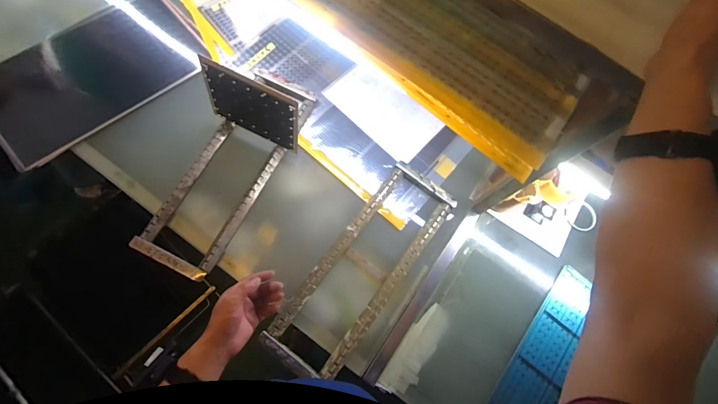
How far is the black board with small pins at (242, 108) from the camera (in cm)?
77.1
